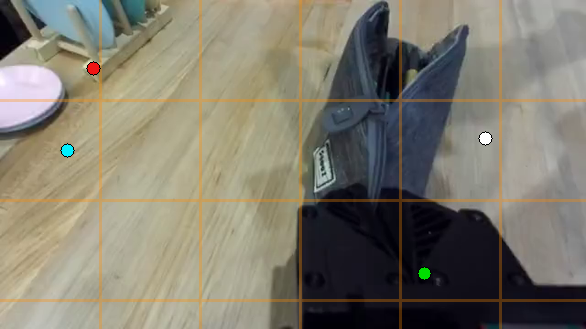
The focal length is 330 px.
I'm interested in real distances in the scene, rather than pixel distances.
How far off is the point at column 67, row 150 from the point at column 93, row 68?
8.9 cm

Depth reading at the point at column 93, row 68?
31.8 cm

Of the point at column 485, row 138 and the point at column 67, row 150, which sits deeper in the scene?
the point at column 485, row 138

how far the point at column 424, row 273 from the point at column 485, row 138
27.0 cm

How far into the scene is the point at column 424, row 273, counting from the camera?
11.1 cm

